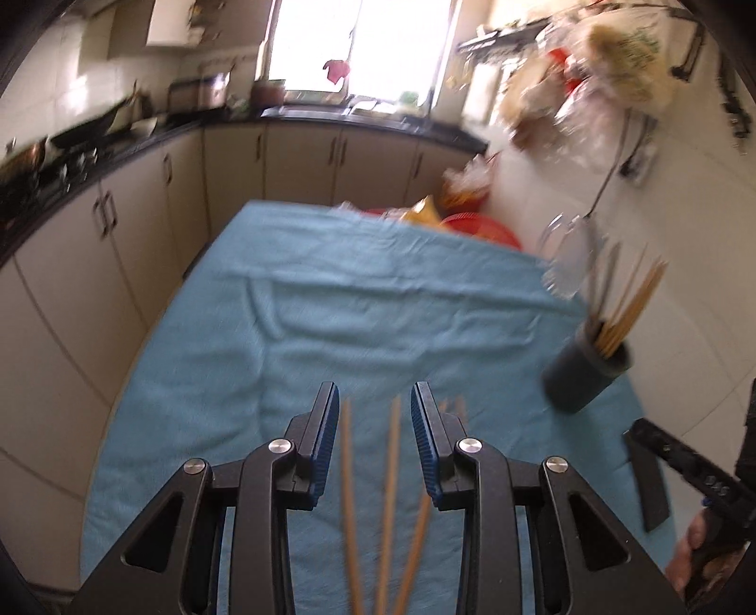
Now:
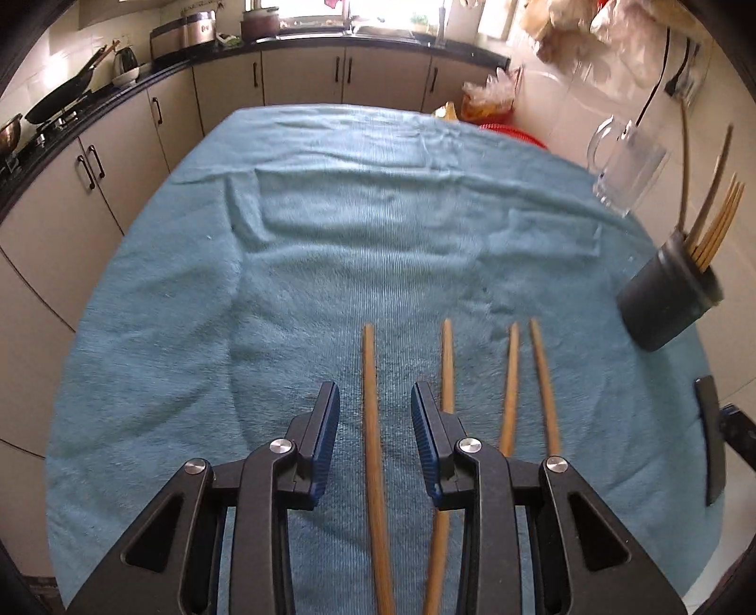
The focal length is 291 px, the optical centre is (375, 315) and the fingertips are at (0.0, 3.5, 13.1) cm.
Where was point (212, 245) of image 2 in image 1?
[239, 333]
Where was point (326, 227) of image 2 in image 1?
[321, 329]
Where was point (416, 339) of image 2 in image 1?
[375, 410]
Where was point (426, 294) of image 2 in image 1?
[385, 380]
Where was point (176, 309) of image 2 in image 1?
[216, 377]
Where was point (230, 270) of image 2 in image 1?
[255, 355]
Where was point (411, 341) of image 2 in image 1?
[373, 411]
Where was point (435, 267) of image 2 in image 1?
[391, 362]
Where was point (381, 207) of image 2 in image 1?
[360, 314]
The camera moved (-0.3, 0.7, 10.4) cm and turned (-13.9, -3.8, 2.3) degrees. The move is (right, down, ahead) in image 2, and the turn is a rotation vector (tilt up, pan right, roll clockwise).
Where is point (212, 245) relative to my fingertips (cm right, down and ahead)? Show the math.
Same point in image 1: (239, 333)
Lens distortion: too large to triangulate
Depth: about 18.6 cm
Right of the camera: about -12.1 cm
Down from the camera: about -5.2 cm
Offset = (right, down, depth) - fingertips = (-12.1, -5.2, 18.6) - (0.0, 3.5, 13.1) = (-12.1, -8.7, 5.5) cm
Between the fingers? no
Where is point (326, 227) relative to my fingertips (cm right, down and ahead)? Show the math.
Same point in image 1: (321, 329)
Lens distortion: too large to triangulate
Depth: about 20.6 cm
Right of the camera: about -3.7 cm
Down from the camera: about -6.5 cm
Offset = (right, down, depth) - fingertips = (-3.7, -6.5, 20.6) - (0.0, 3.5, 13.1) = (-3.7, -10.0, 7.5) cm
Between the fingers? no
